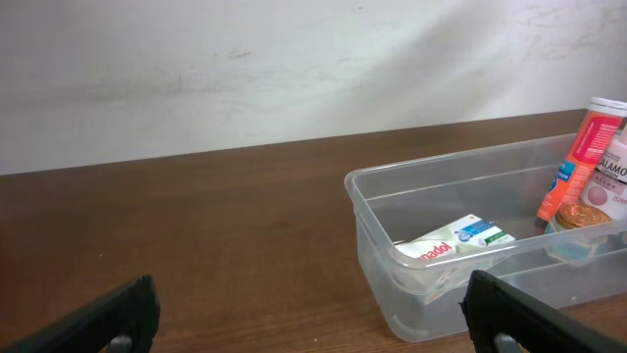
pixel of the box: (x=453, y=243)
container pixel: (x=377, y=249)
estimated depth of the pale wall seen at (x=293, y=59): 557 millimetres
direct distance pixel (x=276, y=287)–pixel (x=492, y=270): 194 millimetres
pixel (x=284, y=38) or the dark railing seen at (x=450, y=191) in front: not found
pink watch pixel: can't see any pink watch
